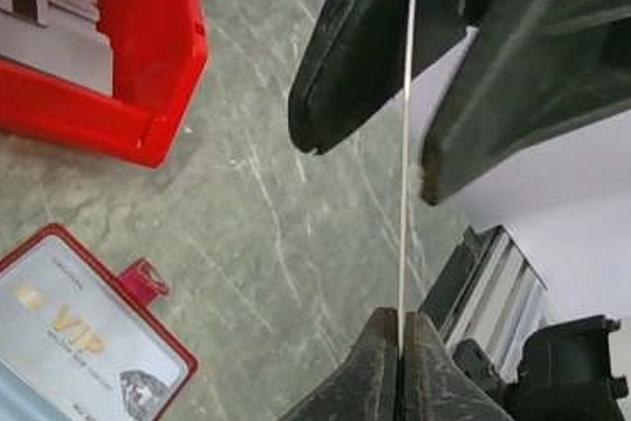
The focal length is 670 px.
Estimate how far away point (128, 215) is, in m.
0.366
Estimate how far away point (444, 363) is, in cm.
10.8
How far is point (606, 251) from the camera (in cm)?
70.8
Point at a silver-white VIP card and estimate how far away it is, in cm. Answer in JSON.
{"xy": [48, 317], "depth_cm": 29.3}
